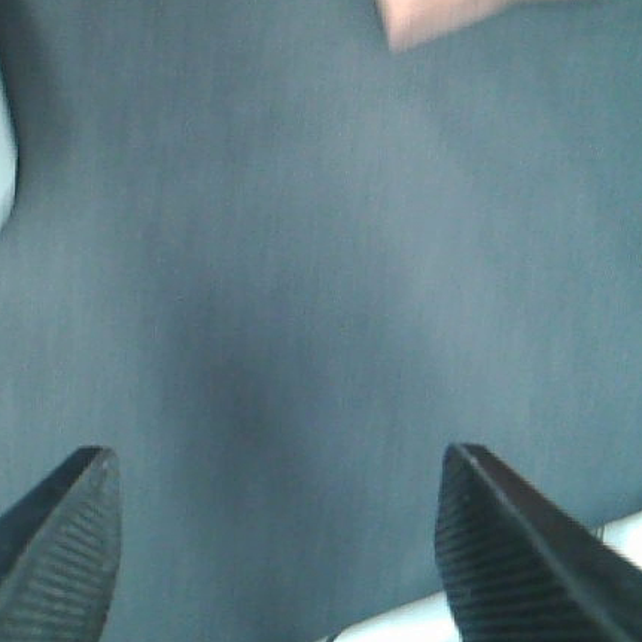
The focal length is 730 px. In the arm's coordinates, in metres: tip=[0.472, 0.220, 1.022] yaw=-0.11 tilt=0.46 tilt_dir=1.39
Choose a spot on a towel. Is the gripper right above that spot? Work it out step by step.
Towel: at (475, 3)
Going straight down, the gripper lands at: (248, 414)
Gap right in the picture: about 0.132 m
Gap up in the picture: about 0.245 m
Picture right, in the arm's axes = (cos(yaw), sin(yaw)) = (cos(-0.11), sin(-0.11)) = (0.994, -0.110)
Picture up, in the arm's axes = (-sin(yaw), cos(yaw)) = (0.110, 0.994)
Move = gap right * picture right + gap up * picture up = 0.132 * (0.994, -0.110) + 0.245 * (0.110, 0.994) = (0.158, 0.229) m
Goal = tip + move = (0.472, 0.220) + (0.158, 0.229) = (0.630, 0.449) m
Distance to move = sqrt(0.158^2 + 0.229^2) = 0.278 m
Lined up (within 0.02 m)? 0.278 >= 0.02, so no
